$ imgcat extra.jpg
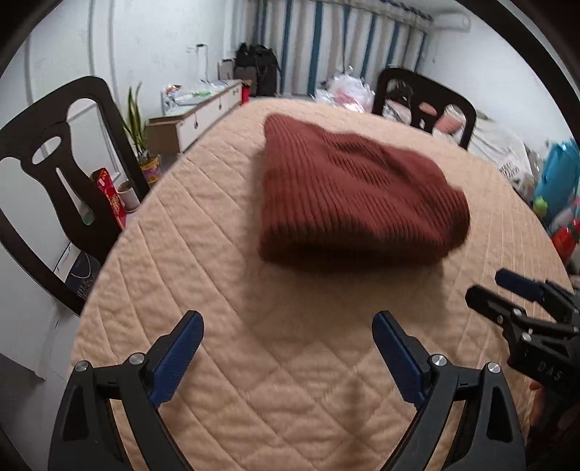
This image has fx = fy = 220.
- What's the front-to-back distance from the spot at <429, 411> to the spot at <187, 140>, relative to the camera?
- 54.5 in
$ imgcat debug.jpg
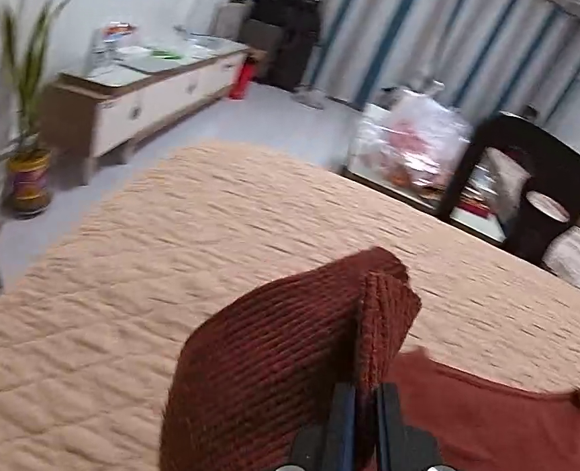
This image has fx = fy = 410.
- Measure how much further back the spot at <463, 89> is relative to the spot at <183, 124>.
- 53.2 in
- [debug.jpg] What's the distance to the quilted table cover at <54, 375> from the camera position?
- 7.4 in
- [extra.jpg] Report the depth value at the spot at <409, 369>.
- 2.6 in
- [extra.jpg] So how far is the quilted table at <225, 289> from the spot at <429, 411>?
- 5.1 in
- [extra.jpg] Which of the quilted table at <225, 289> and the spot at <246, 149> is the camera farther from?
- the spot at <246, 149>
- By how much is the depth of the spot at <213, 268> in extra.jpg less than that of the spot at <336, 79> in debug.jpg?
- 147.6 in
